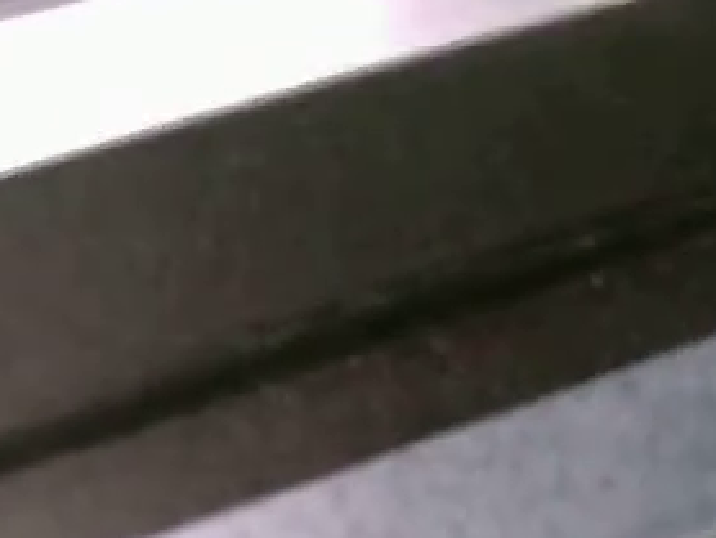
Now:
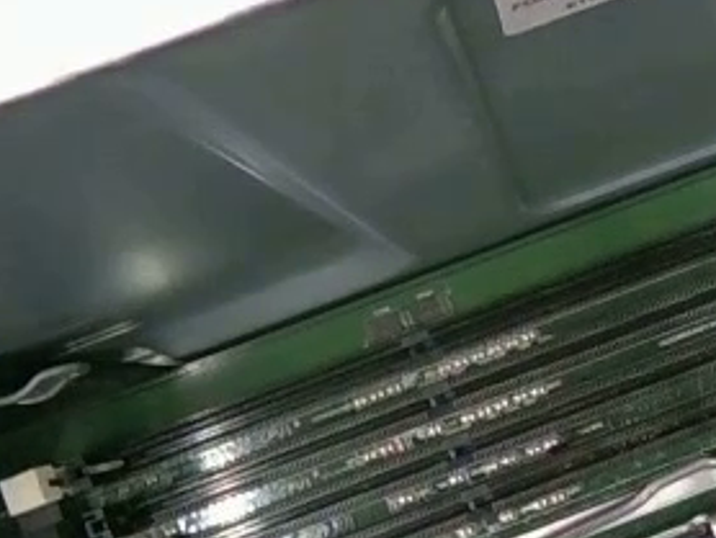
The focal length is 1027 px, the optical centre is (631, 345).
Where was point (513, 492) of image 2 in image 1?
out of view
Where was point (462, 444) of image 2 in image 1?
out of view
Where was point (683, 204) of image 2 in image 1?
out of view
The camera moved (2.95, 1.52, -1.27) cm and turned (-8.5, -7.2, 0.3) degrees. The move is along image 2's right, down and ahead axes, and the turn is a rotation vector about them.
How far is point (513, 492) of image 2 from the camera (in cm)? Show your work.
In image 1: out of view, so can't triangulate
Depth ≈ 19.2 cm
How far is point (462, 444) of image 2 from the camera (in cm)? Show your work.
In image 1: out of view, so can't triangulate
Depth ≈ 19.2 cm
